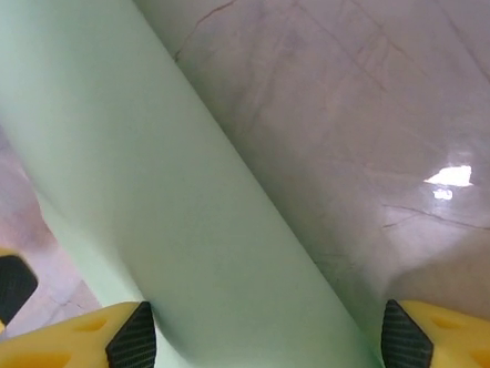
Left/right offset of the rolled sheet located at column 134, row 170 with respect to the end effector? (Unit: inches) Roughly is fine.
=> left 1 in
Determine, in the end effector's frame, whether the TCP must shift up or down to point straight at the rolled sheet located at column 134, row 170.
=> up
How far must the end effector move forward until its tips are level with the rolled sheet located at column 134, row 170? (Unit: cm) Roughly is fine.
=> 2 cm
